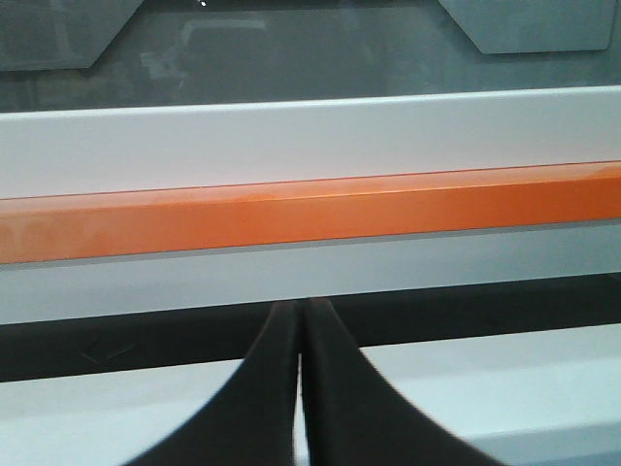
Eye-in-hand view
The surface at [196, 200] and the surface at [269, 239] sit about 3.6 cm from each other.
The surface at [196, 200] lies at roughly 20.7 cm from the camera.
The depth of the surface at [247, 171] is 22.4 cm.
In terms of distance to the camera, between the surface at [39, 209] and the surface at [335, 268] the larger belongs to the surface at [335, 268].
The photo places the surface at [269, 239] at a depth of 21.1 cm.
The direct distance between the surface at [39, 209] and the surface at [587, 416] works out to 25.5 cm.
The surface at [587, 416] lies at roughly 21.6 cm from the camera.
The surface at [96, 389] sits 23.4 cm from the camera.
